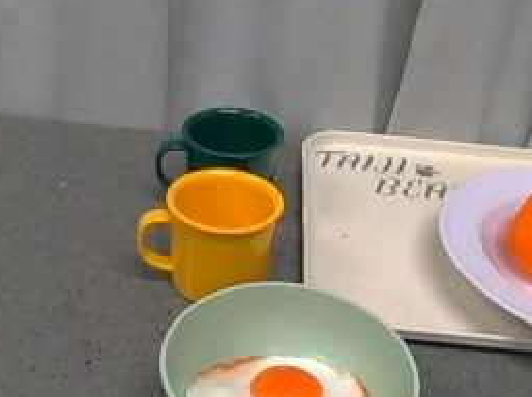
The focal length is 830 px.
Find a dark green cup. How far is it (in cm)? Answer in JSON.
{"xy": [222, 135], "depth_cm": 64.7}
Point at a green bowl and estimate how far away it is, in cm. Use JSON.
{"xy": [263, 317], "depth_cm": 48.4}
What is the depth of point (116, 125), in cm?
77.5
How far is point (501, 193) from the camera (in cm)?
65.7
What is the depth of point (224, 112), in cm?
64.7
